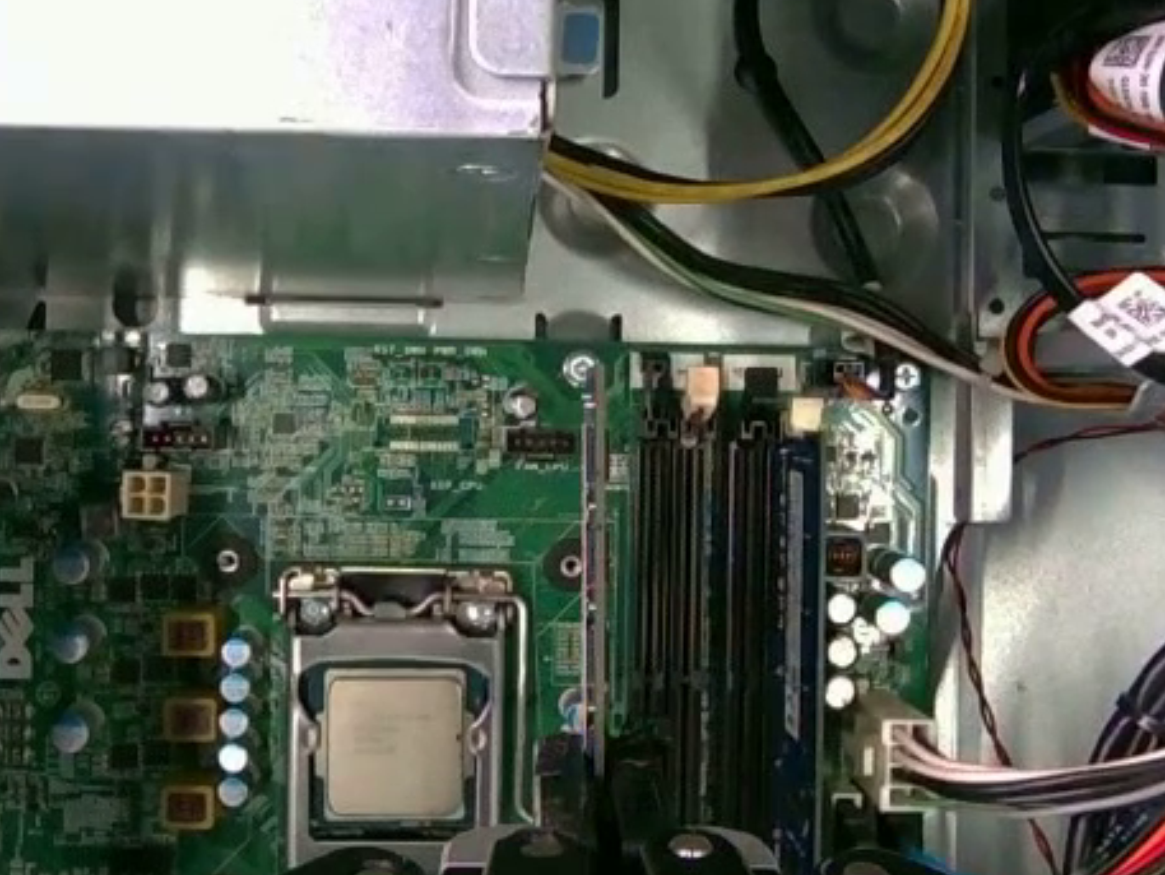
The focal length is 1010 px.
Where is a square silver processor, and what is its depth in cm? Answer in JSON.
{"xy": [393, 725], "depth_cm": 21.7}
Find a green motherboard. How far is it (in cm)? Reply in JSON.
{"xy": [223, 582], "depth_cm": 22.2}
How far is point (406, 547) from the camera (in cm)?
22.4
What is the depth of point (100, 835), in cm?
22.0
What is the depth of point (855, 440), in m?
0.227
